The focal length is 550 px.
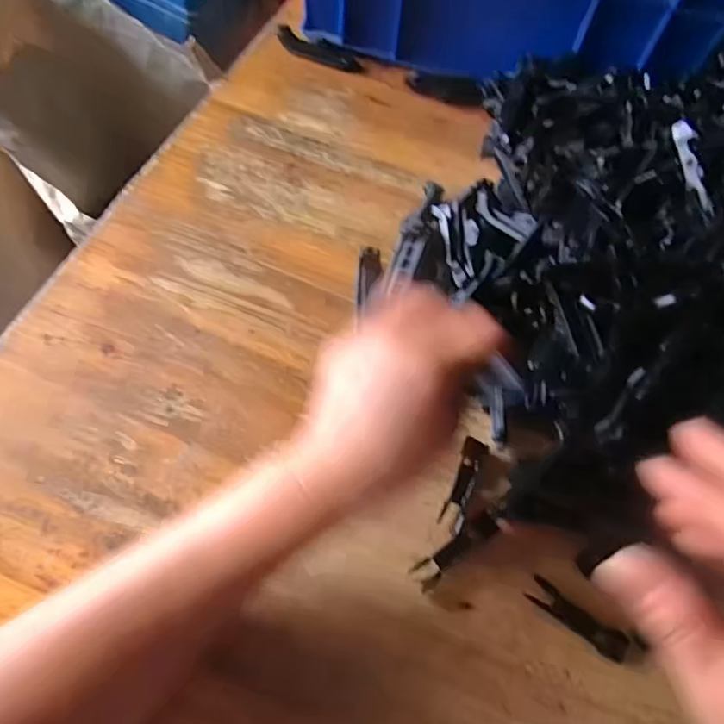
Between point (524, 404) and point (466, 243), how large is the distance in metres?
0.123

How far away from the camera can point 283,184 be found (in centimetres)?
42.6

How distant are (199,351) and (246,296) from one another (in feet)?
0.164

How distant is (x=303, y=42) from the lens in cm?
49.1

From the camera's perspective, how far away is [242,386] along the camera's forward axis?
1.140 ft

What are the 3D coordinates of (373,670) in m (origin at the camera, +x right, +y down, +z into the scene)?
(0.006, 0.157, 0.281)

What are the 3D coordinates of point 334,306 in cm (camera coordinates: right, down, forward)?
(-1.8, -3.7, 37.1)

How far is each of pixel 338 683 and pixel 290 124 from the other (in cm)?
40.4

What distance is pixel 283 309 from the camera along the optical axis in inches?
14.68

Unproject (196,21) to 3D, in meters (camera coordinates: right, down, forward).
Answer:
(-0.316, -0.649, 1.053)

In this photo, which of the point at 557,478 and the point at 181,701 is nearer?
the point at 181,701

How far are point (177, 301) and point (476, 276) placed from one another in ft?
0.649

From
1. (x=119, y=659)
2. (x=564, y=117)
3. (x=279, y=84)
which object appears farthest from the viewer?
(x=279, y=84)

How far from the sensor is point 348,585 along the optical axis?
0.974ft

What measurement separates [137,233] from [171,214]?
28 mm

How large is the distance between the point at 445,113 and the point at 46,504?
1.367 feet

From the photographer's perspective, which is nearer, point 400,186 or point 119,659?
point 119,659

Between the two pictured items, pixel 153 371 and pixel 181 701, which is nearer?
pixel 181 701

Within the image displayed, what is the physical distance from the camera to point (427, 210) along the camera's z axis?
1.316ft

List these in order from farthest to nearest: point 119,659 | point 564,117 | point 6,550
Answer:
point 564,117, point 6,550, point 119,659

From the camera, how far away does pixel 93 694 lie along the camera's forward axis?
0.740 feet

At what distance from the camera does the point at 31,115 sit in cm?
78.8

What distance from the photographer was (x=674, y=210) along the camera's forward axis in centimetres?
32.7
